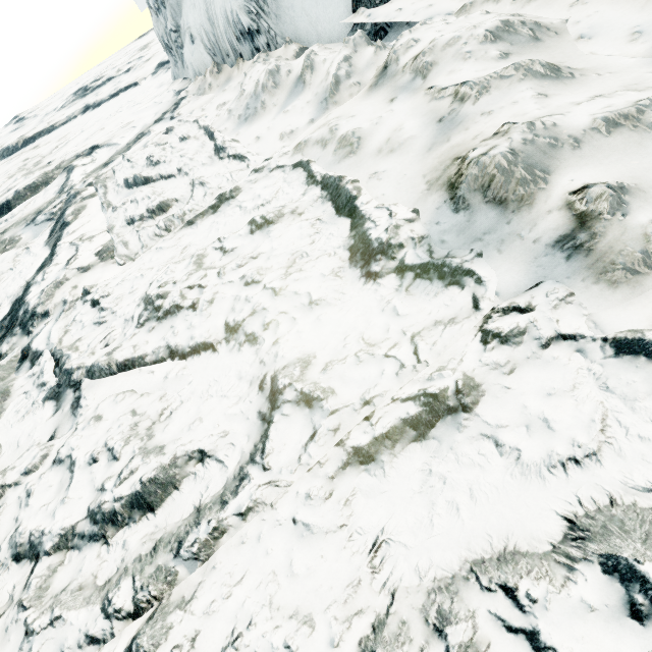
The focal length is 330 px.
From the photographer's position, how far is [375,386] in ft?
12.3

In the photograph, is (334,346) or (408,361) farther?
(334,346)

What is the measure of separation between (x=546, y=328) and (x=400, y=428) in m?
1.84

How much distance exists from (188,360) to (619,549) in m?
5.22

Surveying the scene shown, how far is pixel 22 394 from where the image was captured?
6168 mm

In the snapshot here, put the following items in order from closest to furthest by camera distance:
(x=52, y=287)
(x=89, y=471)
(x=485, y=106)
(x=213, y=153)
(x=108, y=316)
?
(x=89, y=471) < (x=485, y=106) < (x=108, y=316) < (x=52, y=287) < (x=213, y=153)

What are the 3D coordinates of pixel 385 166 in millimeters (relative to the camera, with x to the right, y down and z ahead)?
(1056, -2825, 5777)

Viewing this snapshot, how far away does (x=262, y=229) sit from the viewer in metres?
6.14

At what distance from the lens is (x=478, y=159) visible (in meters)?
4.23

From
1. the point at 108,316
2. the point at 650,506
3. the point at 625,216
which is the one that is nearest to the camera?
the point at 650,506

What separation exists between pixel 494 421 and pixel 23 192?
18982 mm

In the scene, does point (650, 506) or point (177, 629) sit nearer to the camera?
point (650, 506)

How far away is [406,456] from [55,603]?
165 inches

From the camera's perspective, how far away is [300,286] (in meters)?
5.02

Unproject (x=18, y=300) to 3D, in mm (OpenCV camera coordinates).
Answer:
(-7766, -657, 8242)

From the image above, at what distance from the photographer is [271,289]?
16.7 ft

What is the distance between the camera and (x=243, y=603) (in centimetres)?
300

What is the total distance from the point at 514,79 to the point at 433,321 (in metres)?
4.20

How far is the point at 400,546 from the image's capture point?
9.62 ft

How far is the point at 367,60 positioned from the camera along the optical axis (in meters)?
8.11

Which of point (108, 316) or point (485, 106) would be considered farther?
point (108, 316)

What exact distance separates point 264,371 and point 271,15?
503 inches

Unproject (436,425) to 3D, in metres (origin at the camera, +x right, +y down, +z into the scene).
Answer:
(1.13, 1.01, 3.32)
